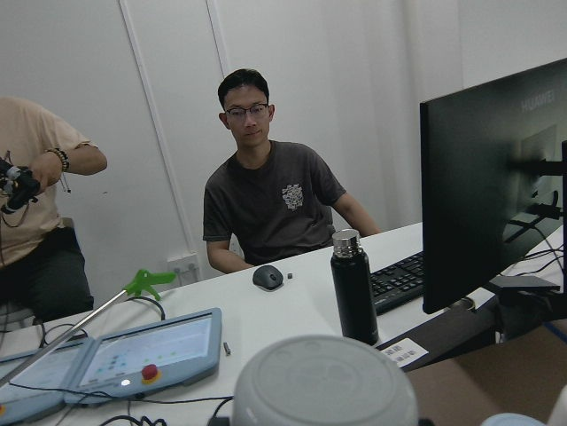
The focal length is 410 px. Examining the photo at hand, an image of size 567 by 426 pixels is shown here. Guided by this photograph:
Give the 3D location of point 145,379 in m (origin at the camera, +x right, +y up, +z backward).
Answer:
(-0.259, -0.312, -0.763)

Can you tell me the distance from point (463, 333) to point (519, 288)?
0.612 feet

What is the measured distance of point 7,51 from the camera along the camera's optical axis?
1972 millimetres

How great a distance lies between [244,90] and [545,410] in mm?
1215

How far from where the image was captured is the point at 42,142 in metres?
1.463

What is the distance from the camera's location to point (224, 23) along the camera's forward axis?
2153 millimetres

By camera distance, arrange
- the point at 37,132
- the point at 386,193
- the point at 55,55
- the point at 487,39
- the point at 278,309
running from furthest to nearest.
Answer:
1. the point at 386,193
2. the point at 55,55
3. the point at 487,39
4. the point at 37,132
5. the point at 278,309

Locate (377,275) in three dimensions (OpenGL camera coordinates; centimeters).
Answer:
(22.7, -15.5, -99.8)

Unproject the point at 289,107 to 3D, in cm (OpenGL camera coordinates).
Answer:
(2.7, 59.3, -234.1)

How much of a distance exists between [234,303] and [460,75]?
1.412 meters

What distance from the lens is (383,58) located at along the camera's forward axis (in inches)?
82.06

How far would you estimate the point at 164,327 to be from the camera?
3.082ft

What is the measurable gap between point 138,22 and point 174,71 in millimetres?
282

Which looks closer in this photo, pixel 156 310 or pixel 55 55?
pixel 156 310

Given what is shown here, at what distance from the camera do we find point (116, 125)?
216.4cm

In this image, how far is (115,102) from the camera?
213.7 centimetres

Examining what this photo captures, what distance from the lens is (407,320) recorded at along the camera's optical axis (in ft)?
2.731

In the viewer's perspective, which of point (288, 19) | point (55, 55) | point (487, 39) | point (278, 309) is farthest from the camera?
point (288, 19)

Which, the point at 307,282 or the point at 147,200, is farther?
the point at 147,200

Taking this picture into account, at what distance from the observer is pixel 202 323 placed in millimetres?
925

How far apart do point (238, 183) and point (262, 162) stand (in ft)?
0.383

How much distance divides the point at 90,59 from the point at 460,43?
1.751m

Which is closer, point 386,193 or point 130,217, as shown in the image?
point 130,217
